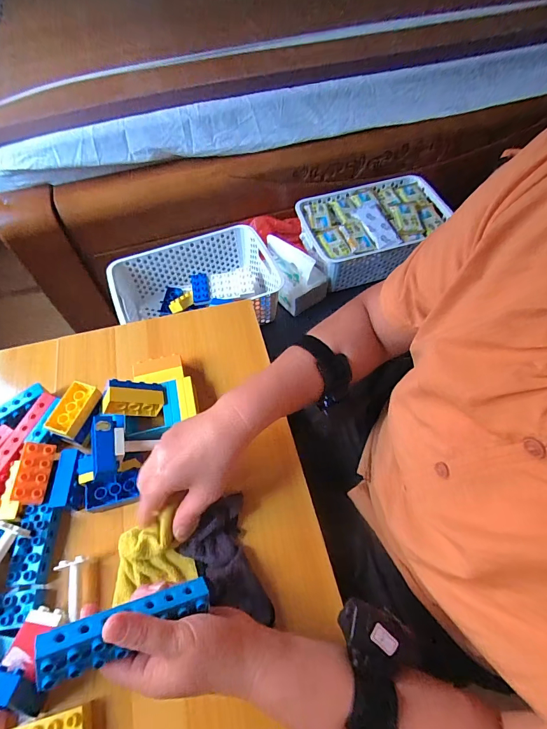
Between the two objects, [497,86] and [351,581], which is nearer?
[351,581]

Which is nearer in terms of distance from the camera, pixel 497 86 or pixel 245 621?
pixel 245 621

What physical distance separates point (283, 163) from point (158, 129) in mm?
271

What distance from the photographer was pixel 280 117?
0.807 meters

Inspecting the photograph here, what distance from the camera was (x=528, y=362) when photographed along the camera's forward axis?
9.21 inches

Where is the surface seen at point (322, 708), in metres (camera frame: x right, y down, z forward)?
(0.037, 0.264, 0.286)

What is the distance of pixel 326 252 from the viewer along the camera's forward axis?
0.769 m

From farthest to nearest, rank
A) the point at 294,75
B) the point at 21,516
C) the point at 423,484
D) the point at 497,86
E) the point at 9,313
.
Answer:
the point at 9,313
the point at 497,86
the point at 294,75
the point at 21,516
the point at 423,484

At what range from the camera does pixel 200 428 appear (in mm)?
369

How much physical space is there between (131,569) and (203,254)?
0.620 metres

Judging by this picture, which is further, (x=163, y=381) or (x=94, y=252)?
(x=94, y=252)

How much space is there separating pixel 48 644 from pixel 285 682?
0.180 metres

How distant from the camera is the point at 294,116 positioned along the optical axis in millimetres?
813

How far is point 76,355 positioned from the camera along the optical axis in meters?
0.568

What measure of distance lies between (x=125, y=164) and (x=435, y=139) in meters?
0.717

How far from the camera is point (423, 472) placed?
1.035ft

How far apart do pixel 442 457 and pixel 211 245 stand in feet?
2.191

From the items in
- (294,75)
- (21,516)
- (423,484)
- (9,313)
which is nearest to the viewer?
(423,484)

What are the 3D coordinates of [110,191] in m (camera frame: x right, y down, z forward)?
(-0.334, -0.355, 0.764)

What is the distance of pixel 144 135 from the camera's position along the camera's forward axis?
0.755 m

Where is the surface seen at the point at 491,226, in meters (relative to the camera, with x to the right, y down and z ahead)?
(0.154, -0.098, 0.264)

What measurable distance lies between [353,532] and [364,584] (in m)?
0.061

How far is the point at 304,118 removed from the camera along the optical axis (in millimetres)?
820
